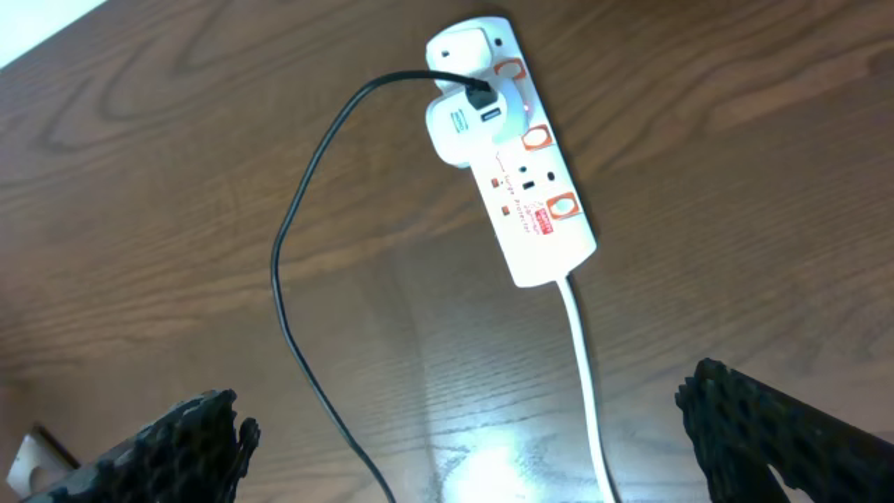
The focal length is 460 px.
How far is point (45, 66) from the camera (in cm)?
49.2
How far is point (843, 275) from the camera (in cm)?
30.7
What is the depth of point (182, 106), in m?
0.446
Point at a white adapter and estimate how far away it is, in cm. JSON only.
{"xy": [489, 126], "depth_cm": 31.0}
